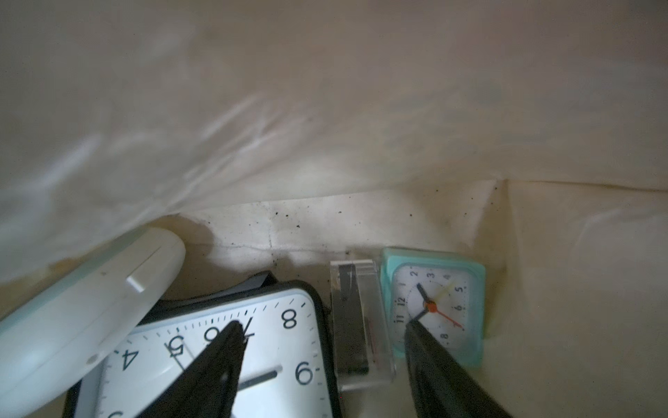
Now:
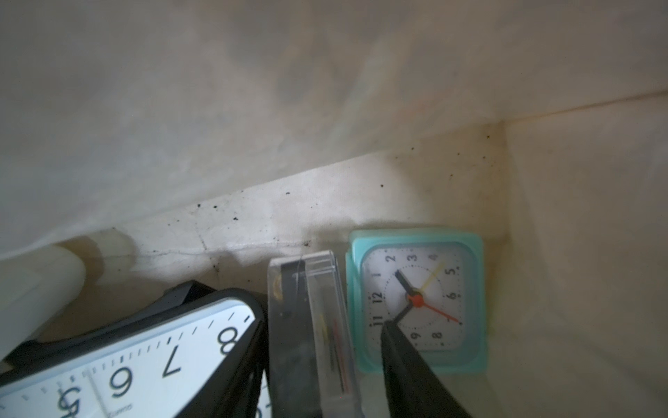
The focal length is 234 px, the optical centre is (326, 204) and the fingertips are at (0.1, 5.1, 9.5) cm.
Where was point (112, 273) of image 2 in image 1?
[198, 257]
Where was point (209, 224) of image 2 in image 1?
[279, 227]
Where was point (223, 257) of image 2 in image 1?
[282, 254]
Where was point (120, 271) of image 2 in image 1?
[204, 256]
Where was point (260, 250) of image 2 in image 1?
[311, 253]
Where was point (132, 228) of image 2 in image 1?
[221, 224]
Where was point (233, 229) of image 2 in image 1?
[294, 233]
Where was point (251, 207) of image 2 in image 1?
[311, 219]
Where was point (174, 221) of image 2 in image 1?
[254, 222]
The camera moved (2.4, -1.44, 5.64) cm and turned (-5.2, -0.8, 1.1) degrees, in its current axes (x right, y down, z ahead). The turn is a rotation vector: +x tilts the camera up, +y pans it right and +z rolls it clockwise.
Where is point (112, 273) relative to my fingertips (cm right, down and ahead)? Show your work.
In image 1: (198, 257)
Lens distortion: small
With the camera's turn undone = (198, 257) rotated by (5.2, 0.8, -1.1) degrees = (205, 237)
Shift in x = 205 - 112 = 93 px
Pixels from centre = 205 - 326 = -121 px
Depth = (focal length * move right - pixels from centre * move ahead) / shift = (234 * 2.4 - (-121) * 5.64) / 93 = (561.6 - (-682.44)) / 93 = 1244.04 / 93 = 13.4 cm
Right of the camera ≈ -12.3 cm
Down from the camera ≈ 3.6 cm
Offset = (right, down, depth) - fingertips = (-12.3, 3.6, 13.4) - (0.1, 5.1, 9.5) = (-12.4, -1.5, 3.9) cm
Between the fingers? no
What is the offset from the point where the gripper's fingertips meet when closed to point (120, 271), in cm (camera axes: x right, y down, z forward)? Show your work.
In image 1: (204, 256)
Lens distortion: small
With the camera's turn undone = (204, 256) rotated by (5.2, 0.8, -1.1) degrees = (211, 236)
Shift in x = 211 - 120 = 91 px
Pixels from centre = 211 - 326 = -115 px
Depth = (focal length * move right - pixels from centre * move ahead) / shift = (234 * 2.4 - (-115) * 5.64) / 91 = (561.6 - (-648.6)) / 91 = 1210.2 / 91 = 13.3 cm
Right of the camera ≈ -11.7 cm
Down from the camera ≈ 3.5 cm
Offset = (right, down, depth) - fingertips = (-11.7, 3.5, 13.3) - (0.1, 5.1, 9.5) = (-11.8, -1.6, 3.8) cm
Between the fingers? no
